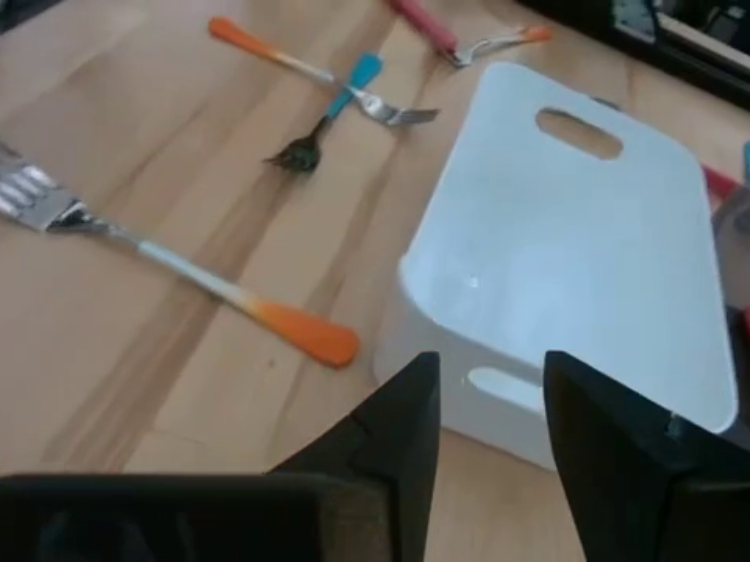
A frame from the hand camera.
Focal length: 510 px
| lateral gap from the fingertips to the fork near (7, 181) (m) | 0.21 to the left |
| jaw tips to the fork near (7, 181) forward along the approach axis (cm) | 13 |
